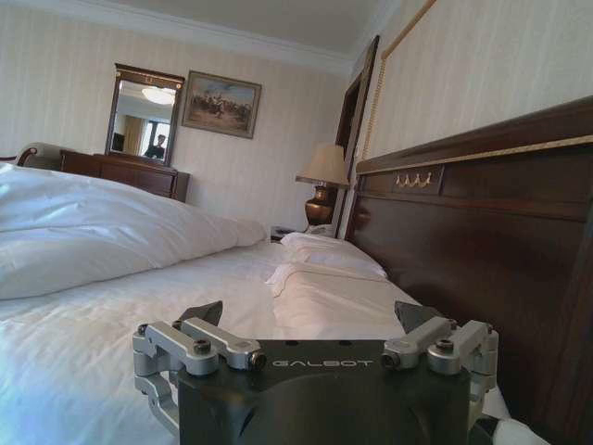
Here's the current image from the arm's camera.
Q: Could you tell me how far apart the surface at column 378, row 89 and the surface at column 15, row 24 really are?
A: 3.92 metres
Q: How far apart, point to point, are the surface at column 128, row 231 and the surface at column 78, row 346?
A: 0.50 metres
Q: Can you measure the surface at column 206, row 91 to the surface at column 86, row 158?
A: 1.41 metres
